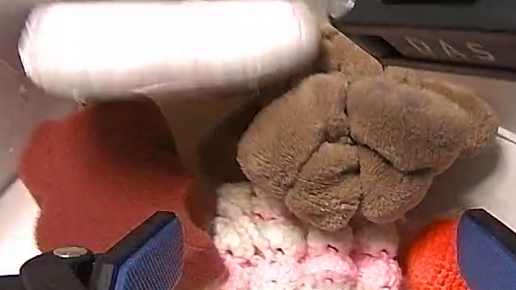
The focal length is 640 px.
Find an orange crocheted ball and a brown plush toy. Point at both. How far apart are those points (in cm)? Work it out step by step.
Orange crocheted ball: at (436, 261), depth ≈ 23.6 cm
Brown plush toy: at (360, 142), depth ≈ 22.8 cm
Difference across the image ≈ 5.7 cm
Depth difference = 23.6 − 22.8 = 0.8 cm
Distance = √(difference across the image² + depth difference²) = √(5.7² + 0.8²) = 5.8 cm
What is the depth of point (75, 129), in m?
0.281
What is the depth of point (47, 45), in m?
0.257
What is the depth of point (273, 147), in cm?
22.7
